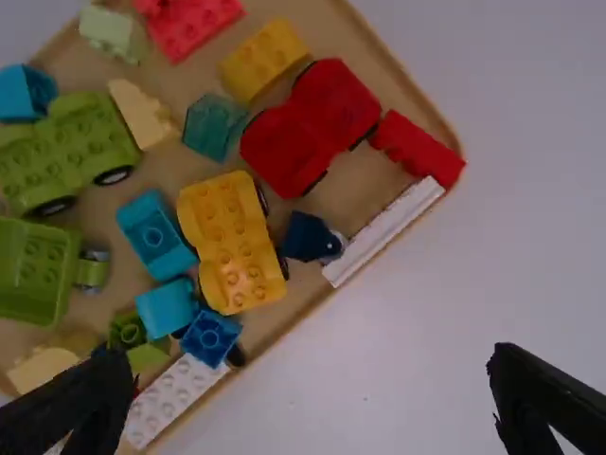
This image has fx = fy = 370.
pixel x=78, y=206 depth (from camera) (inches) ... 10.9
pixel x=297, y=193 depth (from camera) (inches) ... 10.2
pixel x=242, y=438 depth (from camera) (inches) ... 11.7
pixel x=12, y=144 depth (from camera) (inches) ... 9.7
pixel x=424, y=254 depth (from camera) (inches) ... 11.6
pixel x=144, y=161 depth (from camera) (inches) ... 10.8
